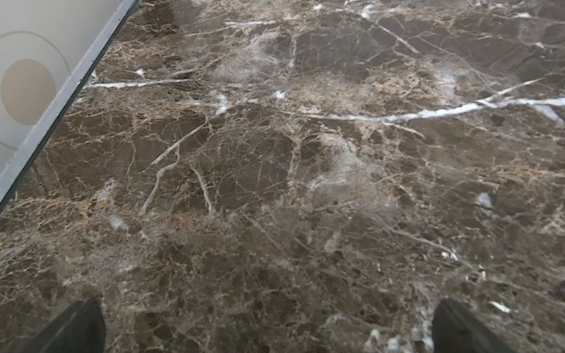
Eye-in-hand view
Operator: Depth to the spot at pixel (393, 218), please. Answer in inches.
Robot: I'd say 7.4 inches.
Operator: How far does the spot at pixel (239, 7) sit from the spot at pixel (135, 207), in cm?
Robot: Just about 20.1 centimeters.
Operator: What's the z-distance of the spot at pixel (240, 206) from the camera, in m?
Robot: Close to 0.200 meters.
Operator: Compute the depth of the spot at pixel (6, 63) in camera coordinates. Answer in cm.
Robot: About 26.8 centimeters.
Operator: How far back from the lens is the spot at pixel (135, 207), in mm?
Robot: The depth is 207 millimeters.
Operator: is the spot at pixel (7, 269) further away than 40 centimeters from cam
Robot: No
